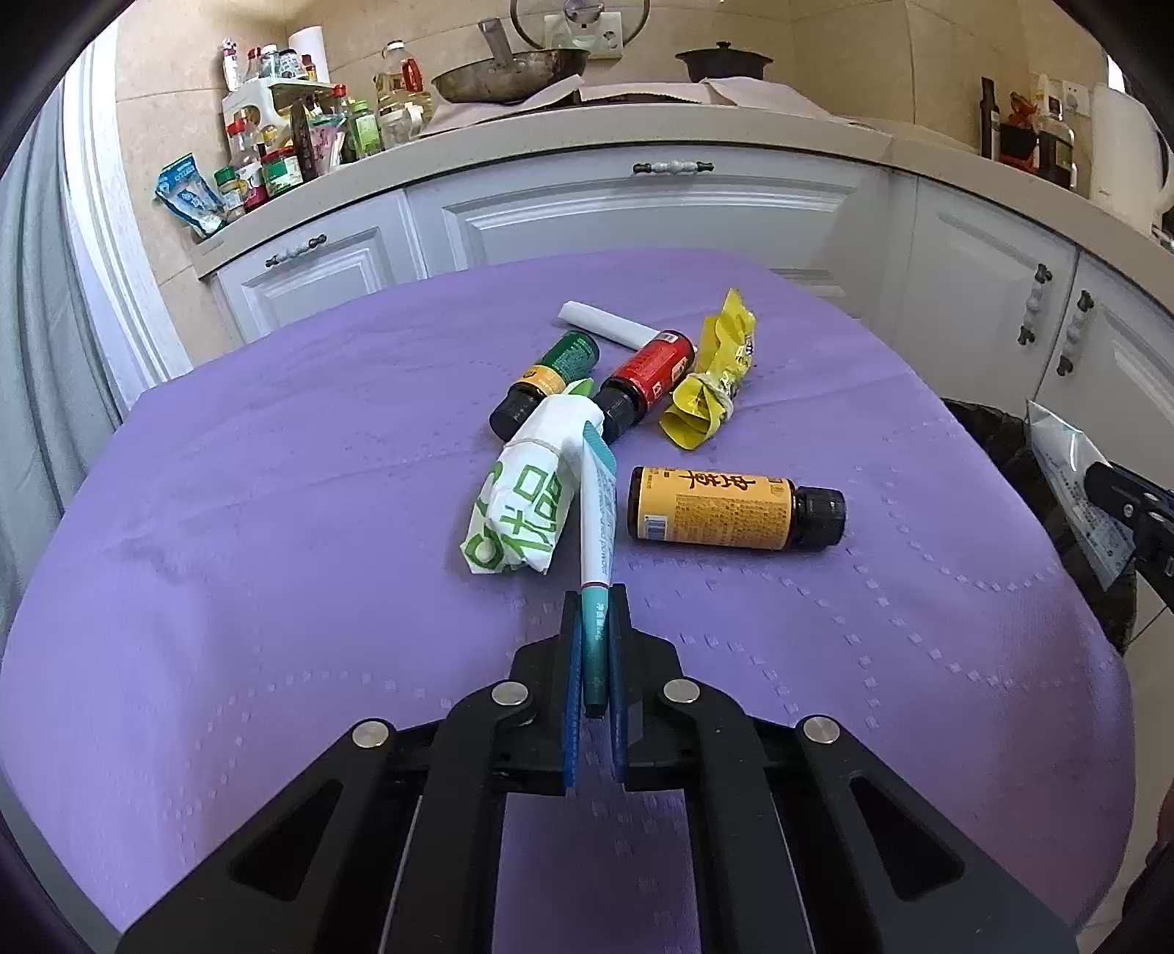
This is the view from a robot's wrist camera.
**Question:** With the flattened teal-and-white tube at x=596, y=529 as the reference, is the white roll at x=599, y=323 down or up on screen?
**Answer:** up

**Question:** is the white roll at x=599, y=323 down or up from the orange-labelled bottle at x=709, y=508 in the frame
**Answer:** up

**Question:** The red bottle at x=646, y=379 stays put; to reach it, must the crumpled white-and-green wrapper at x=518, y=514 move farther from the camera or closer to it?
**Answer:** farther

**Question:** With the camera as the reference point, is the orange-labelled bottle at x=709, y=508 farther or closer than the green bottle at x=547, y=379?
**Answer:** closer

